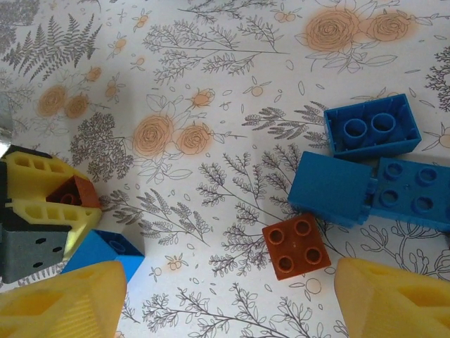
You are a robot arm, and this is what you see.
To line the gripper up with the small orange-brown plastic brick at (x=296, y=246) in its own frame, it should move 39 mm to the right and 36 mm down.
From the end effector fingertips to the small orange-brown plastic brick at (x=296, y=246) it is 76 mm.
